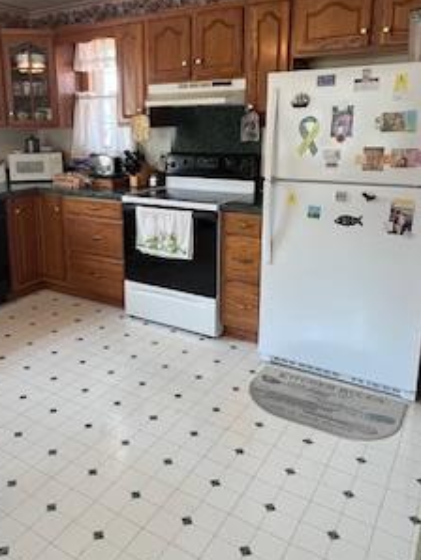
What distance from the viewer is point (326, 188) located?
263cm

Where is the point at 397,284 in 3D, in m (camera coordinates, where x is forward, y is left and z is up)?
(2.62, -0.92, 0.00)

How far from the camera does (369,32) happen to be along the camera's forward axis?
114 inches

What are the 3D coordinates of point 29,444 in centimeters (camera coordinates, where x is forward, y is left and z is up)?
(229, 86, -76)

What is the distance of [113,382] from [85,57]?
2.79 metres

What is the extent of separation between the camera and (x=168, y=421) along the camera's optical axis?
2528mm

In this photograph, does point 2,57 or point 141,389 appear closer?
point 141,389

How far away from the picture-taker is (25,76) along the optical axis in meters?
3.97

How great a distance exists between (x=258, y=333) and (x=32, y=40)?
3038 mm

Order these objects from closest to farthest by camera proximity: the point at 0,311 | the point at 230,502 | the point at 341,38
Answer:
the point at 230,502
the point at 341,38
the point at 0,311

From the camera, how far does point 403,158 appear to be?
2422 mm

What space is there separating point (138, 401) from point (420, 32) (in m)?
2.28

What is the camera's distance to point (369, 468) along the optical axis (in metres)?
2.30

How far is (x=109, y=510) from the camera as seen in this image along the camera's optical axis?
77.5 inches

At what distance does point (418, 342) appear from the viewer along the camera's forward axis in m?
2.67

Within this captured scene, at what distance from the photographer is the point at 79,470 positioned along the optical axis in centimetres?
216

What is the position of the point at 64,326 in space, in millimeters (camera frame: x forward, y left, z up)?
(3526, 1086, -319)

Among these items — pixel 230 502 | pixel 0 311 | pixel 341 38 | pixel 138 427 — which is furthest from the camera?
pixel 0 311

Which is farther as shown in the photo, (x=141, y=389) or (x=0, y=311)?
(x=0, y=311)

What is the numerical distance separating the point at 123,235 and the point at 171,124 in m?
0.95

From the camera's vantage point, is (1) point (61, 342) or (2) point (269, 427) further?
(1) point (61, 342)

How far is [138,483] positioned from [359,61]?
2.87 meters

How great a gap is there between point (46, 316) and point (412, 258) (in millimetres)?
2545
